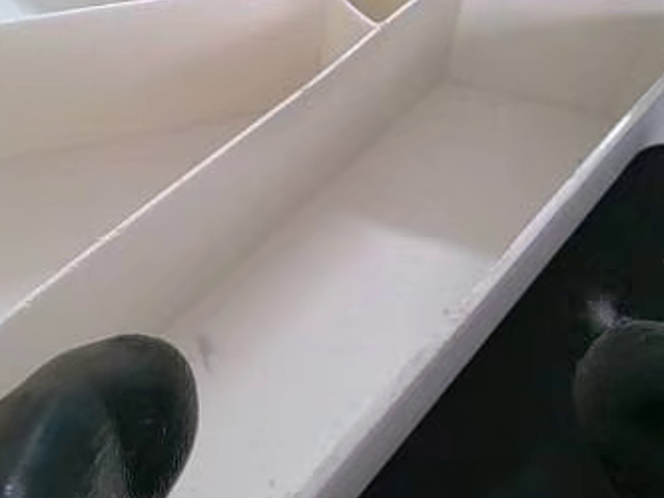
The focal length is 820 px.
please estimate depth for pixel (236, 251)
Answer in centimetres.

About 19.0 centimetres.

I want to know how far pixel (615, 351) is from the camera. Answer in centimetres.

9.4 centimetres, roughly.

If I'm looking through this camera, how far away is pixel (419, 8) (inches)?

The depth is 8.6 inches.

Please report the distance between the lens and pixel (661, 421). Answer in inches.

Roughly 3.2 inches.

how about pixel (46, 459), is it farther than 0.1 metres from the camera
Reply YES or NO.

NO

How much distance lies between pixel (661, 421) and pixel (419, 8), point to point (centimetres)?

approx 15.9 centimetres

